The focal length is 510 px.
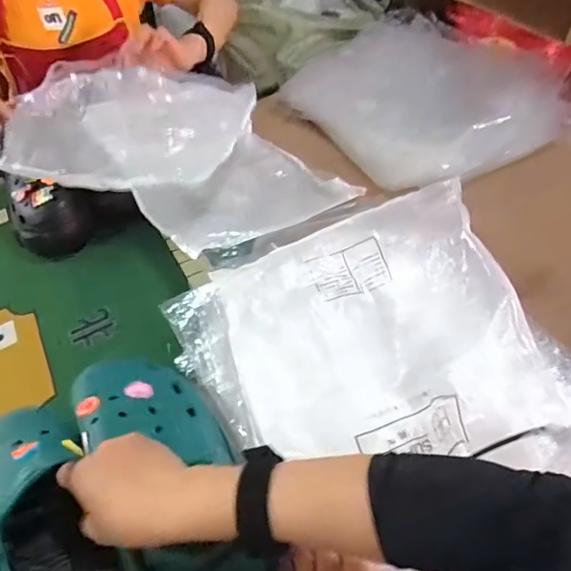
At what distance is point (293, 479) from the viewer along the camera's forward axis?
309mm

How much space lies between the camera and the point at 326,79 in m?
0.925

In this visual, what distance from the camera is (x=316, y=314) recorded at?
0.522 metres

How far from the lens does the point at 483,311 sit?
46.3 cm

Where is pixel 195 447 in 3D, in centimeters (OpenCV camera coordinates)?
(-8.2, 14.8, 46.0)

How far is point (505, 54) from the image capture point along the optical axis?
34.33 inches

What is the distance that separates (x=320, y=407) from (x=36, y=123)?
58.4 centimetres

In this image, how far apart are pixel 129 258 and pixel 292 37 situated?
22.09 inches

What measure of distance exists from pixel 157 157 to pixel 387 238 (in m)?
0.351

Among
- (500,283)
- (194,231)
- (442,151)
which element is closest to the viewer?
(500,283)

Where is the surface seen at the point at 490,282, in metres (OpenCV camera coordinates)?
(0.187, -0.002, 0.460)

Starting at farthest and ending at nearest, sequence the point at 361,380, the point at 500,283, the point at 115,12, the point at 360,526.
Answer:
the point at 115,12 → the point at 361,380 → the point at 500,283 → the point at 360,526

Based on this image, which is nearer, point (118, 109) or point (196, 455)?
point (196, 455)

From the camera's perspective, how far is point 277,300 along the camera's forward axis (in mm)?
526

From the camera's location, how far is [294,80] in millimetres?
978

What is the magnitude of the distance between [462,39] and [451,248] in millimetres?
615

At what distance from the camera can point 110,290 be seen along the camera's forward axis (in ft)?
2.273

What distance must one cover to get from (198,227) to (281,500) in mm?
490

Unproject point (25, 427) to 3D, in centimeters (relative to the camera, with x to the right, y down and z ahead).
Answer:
(-24.5, 13.5, 48.0)

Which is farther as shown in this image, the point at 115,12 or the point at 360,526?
the point at 115,12

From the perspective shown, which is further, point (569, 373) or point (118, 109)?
point (118, 109)

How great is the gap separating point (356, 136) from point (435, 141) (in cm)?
12.7

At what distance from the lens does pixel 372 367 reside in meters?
0.503
